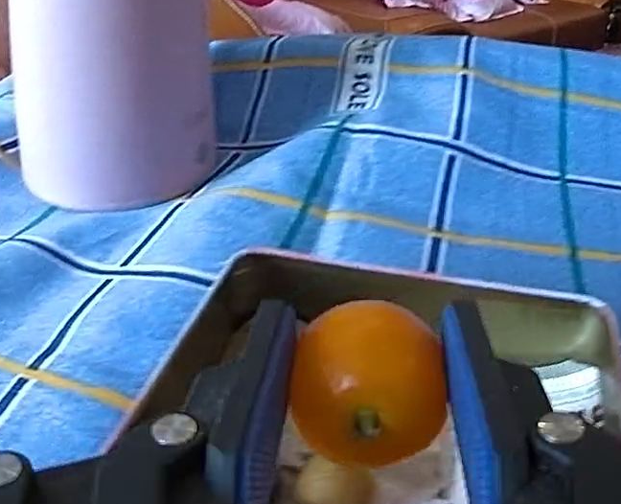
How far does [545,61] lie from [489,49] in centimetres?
4.6

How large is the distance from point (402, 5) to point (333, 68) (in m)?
1.861

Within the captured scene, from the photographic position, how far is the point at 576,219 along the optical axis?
0.329 meters

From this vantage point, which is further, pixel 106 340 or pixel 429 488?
pixel 106 340

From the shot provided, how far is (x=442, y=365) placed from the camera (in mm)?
111

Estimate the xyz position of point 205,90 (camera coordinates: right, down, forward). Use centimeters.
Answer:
(-6.9, -10.2, 36.2)

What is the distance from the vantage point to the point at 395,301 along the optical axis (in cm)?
22.8

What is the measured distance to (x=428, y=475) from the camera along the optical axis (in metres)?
0.196

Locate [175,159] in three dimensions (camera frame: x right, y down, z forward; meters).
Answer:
(-0.083, -0.055, 0.348)

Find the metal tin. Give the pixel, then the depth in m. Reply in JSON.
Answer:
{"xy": [424, 286], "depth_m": 0.221}

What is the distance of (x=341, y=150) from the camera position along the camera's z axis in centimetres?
36.9

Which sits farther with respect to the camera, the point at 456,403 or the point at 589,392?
the point at 589,392

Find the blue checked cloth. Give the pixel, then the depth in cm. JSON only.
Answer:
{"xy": [576, 186], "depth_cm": 35.5}

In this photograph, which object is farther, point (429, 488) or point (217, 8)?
point (217, 8)

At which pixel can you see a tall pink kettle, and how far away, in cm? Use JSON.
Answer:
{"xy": [111, 23], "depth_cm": 28.5}

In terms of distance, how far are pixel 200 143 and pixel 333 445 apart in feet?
0.933

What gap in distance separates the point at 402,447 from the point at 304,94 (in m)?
0.353

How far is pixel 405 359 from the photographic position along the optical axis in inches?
4.23

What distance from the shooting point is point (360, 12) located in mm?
1956

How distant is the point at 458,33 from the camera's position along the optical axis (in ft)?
6.554
